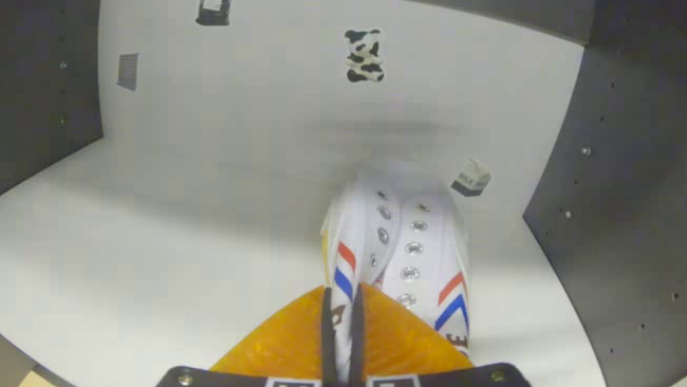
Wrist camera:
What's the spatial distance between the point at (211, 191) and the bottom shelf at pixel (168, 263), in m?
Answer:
0.106
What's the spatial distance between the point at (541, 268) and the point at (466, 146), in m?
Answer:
0.143
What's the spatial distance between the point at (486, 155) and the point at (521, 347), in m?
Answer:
0.198
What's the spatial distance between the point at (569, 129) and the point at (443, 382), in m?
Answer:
0.283
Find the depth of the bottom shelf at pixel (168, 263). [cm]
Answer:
19.9
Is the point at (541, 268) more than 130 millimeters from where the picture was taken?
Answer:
Yep.
